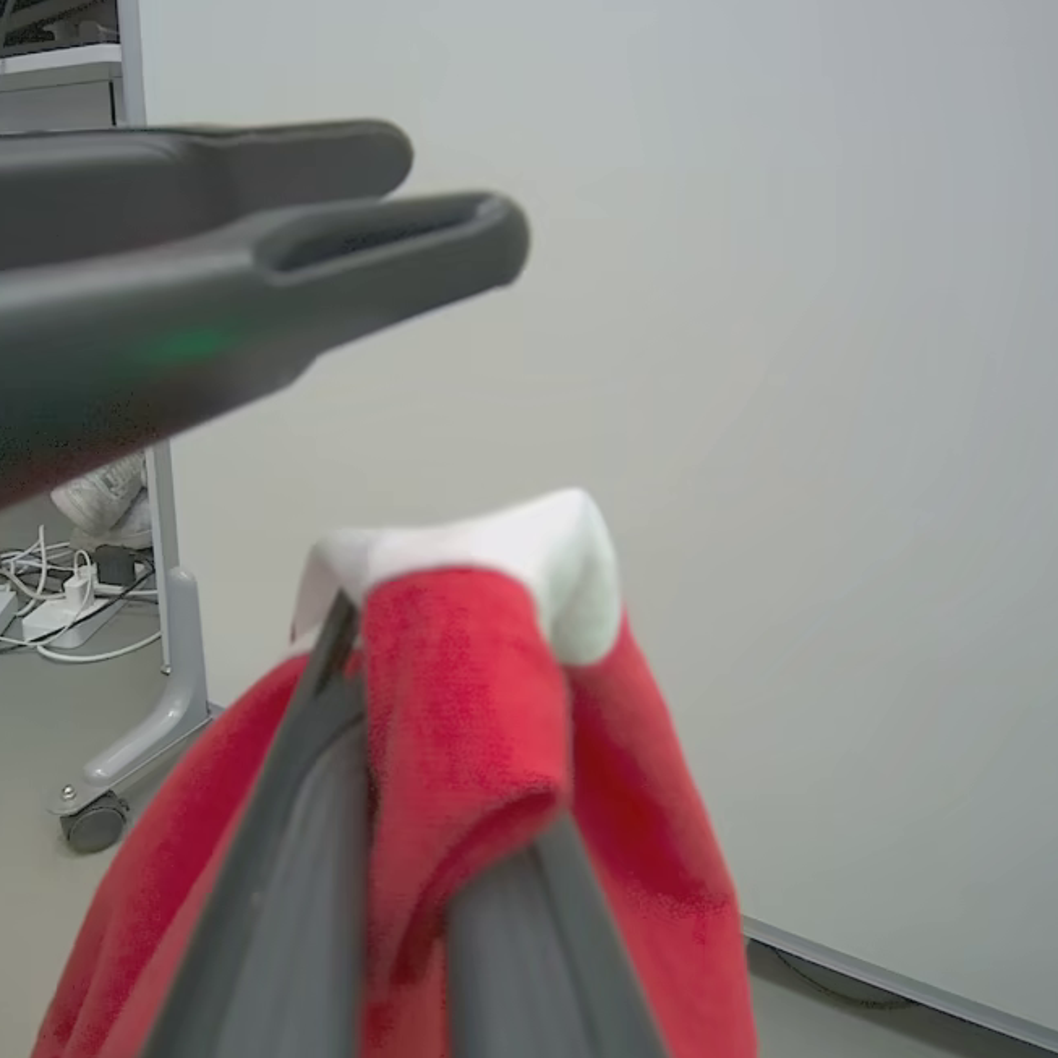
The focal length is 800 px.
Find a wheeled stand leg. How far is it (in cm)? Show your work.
Position in the image: (91, 812)
Opposite edges: (83, 852), (200, 621)
Size in the image = sqrt((200 - 83)^2 + (852 - 621)^2) = 259 px
Real size ≈ 26.5 cm
Distance = focal length * real size / size in the image = 800 * 26.5 / 259 = 81.9 cm
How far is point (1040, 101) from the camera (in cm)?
41.1
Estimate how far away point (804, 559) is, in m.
0.551
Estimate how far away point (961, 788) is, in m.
0.547
